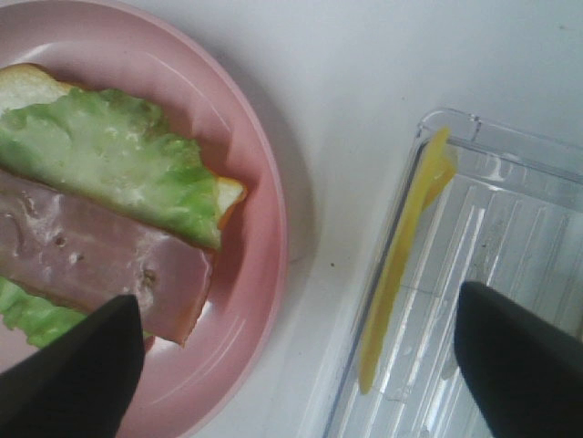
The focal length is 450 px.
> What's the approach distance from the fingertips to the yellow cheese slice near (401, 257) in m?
Approximately 0.038m
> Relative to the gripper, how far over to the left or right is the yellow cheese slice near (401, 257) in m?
0.038m right
